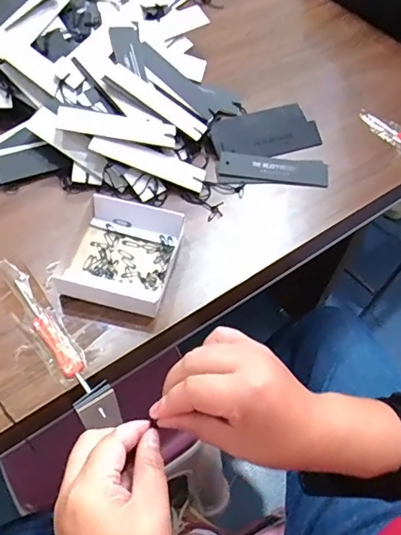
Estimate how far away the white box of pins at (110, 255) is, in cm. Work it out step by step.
Endpoints: (53, 277), (160, 305)
True size ≈ 10.8 cm
Size in pixels = sqrt((160 - 53)^2 + (305 - 277)^2) = 111 px
Focal length ≈ 470 px
Depth = focal length * true size / size in pixels = 470 * 10.8 / 111 = 45.7 cm
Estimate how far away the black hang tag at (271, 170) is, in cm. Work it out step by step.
Endpoints: (216, 165), (327, 175)
True size ≈ 12.9 cm
Size in pixels = sqrt((327 - 216)^2 + (175 - 165)^2) = 111 px
Depth = focal length * true size / size in pixels = 470 * 12.9 / 111 = 54.6 cm
